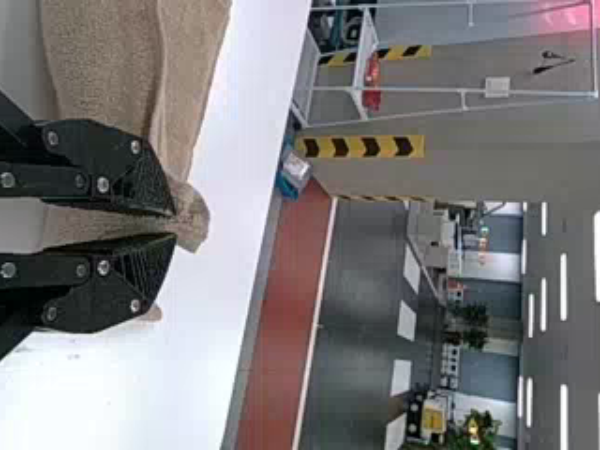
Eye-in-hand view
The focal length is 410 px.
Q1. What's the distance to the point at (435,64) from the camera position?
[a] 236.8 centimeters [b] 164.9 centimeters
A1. a

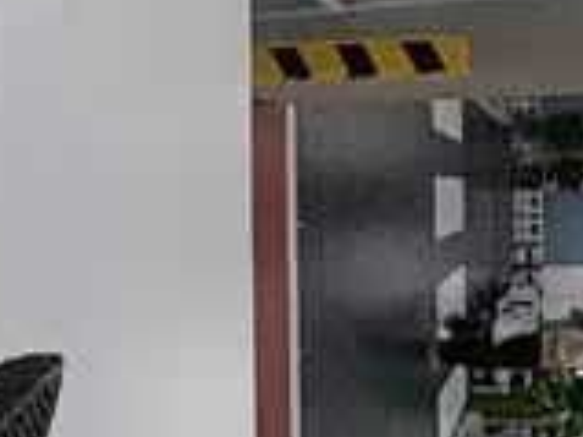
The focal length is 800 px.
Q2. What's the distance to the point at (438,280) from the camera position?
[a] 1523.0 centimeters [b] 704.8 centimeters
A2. b

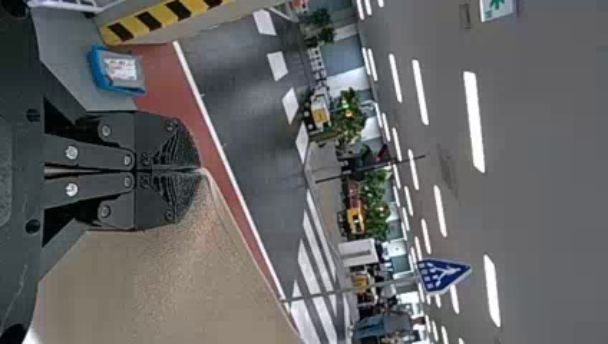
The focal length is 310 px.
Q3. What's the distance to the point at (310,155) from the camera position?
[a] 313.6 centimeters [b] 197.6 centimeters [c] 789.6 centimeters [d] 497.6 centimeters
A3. c

